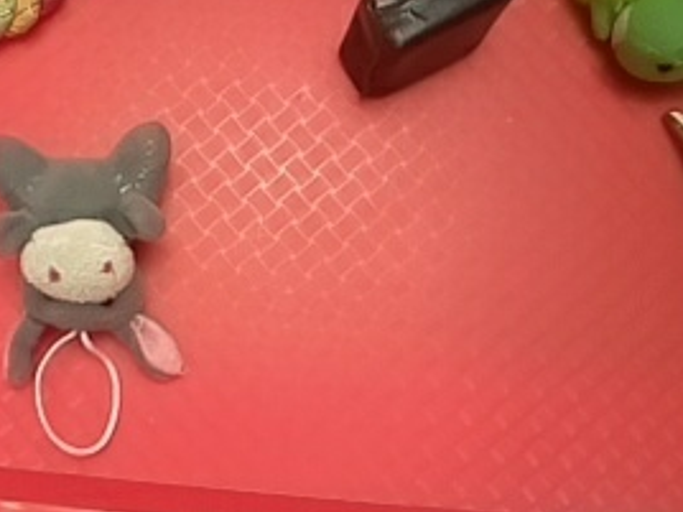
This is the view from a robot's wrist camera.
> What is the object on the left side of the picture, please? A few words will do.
A grey plush animal toy
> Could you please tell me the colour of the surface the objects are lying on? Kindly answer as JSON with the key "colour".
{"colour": "red"}
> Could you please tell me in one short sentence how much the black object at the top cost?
I'm sorry, but I can't tell its price from the photo.
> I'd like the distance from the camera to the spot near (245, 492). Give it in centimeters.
27.6cm or so.
